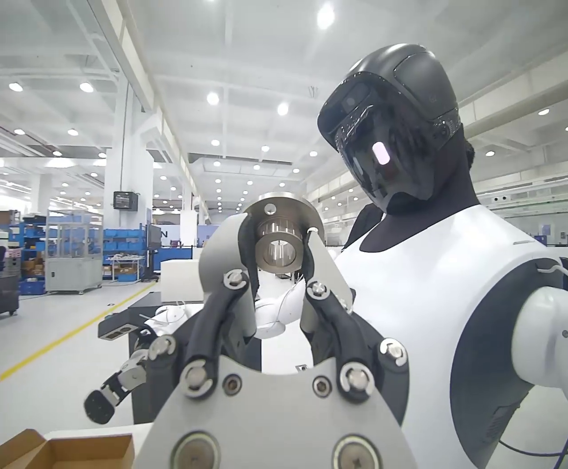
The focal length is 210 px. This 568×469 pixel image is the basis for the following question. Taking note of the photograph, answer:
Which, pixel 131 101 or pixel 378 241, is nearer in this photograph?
pixel 378 241

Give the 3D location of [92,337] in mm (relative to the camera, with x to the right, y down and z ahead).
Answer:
(-2447, 1332, 2668)

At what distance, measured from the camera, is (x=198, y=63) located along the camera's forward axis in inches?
170.02

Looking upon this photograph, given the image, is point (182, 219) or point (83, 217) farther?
point (182, 219)

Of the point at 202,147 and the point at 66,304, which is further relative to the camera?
the point at 202,147

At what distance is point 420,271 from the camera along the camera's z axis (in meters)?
0.24

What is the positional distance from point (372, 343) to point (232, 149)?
7.98 m

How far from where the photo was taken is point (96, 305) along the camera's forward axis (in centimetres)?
392.6

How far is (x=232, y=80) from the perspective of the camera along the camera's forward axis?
15.496ft

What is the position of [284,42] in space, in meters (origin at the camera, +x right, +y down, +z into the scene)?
(0.143, -3.755, 3.903)

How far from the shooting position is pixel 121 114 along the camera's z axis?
5097mm

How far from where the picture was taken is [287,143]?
694.4cm

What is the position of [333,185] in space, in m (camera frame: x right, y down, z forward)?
(2.236, -2.015, 8.274)

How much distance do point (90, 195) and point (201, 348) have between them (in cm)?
887.2

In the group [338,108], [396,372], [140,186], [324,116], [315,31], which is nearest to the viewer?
[396,372]

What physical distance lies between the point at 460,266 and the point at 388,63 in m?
0.26

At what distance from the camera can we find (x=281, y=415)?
53 mm

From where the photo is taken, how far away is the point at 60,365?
6.537 feet

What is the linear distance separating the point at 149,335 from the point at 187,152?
8.23 metres

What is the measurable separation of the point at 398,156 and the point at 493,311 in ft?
0.70

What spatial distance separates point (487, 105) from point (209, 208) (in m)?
9.00

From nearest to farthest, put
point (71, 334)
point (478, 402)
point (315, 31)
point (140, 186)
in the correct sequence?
point (478, 402)
point (71, 334)
point (315, 31)
point (140, 186)

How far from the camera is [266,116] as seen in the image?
5.85 meters
